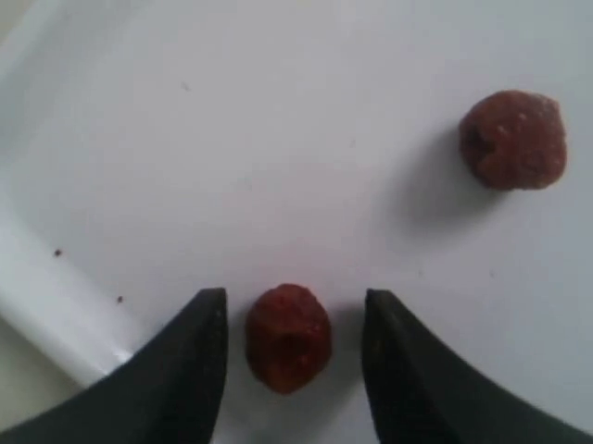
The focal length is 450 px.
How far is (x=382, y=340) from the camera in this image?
3.92 inches

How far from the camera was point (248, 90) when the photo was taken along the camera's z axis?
12.6 centimetres

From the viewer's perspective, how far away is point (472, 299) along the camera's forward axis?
12.6 centimetres

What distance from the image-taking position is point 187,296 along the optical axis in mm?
131

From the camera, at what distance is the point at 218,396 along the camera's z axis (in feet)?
0.35

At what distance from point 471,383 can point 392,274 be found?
0.05 metres

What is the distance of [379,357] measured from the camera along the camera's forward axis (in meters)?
0.10

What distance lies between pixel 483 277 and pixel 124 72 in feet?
0.37

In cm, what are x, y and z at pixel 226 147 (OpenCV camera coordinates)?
(-1.9, -1.5, 12.7)

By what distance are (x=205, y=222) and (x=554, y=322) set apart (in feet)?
0.33

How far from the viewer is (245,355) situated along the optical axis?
0.13 m

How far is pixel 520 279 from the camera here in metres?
0.12

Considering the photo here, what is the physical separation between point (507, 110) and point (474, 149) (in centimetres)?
1.1

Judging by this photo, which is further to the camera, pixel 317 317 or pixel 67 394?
pixel 67 394

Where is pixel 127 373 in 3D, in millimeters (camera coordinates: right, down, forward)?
(-28, 29, 77)

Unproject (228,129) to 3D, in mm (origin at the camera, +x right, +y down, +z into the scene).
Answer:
(-19, -20, 127)

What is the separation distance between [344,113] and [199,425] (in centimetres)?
8.3

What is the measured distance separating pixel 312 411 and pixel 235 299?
0.127ft

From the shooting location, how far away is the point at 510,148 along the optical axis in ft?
0.34
